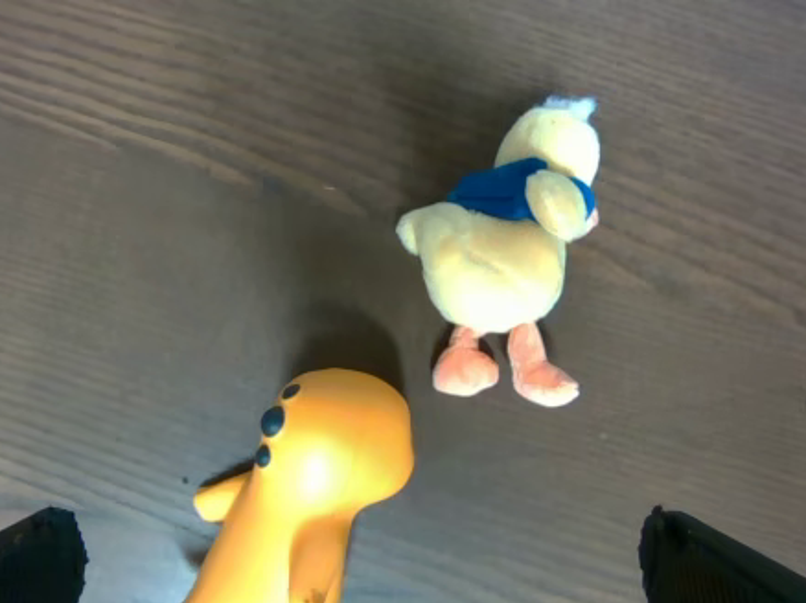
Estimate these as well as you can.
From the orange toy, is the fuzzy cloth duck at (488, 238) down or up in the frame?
up

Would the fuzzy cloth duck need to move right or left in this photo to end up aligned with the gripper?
left

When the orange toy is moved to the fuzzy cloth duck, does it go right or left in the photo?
right

